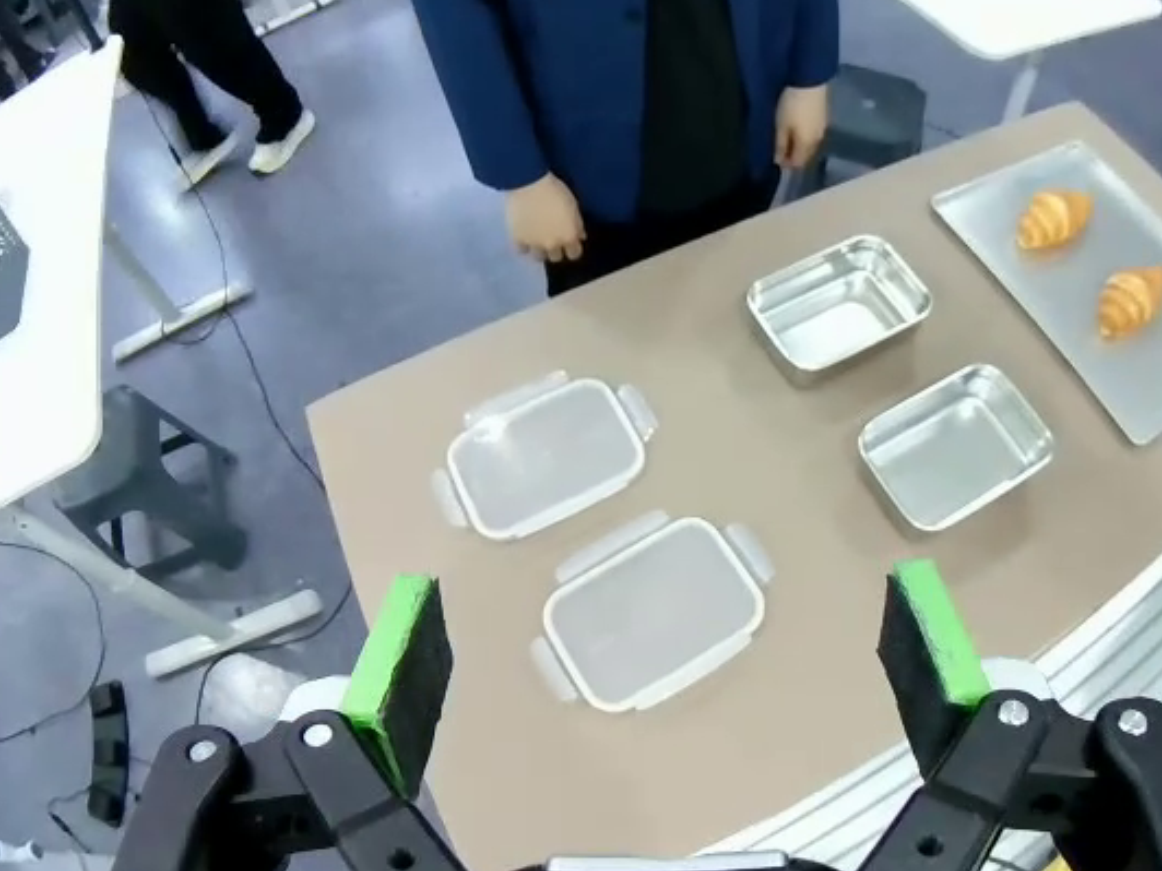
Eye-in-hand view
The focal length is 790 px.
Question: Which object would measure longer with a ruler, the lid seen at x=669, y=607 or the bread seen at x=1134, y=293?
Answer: the lid

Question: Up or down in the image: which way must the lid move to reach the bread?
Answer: up

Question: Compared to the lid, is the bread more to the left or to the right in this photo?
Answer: right

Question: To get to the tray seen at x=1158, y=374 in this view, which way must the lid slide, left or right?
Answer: right

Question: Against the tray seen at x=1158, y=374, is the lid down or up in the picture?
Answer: down

